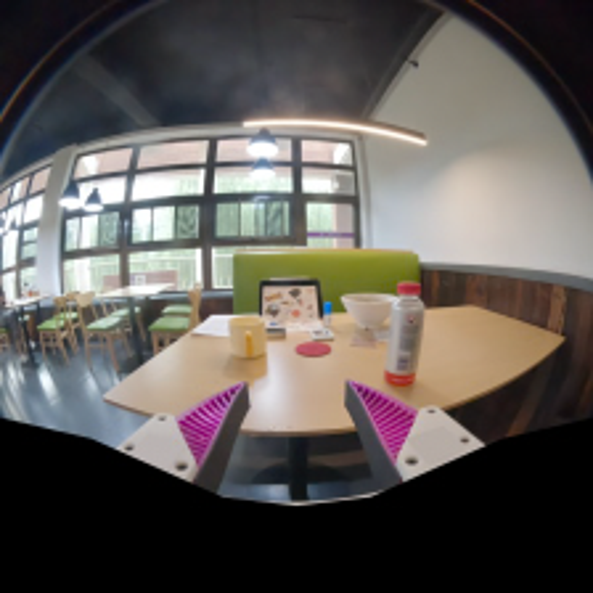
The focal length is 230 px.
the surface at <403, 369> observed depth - 0.35 m
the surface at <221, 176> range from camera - 2.88 m
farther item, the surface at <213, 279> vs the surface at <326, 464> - the surface at <213, 279>
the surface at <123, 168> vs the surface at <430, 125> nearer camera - the surface at <430, 125>
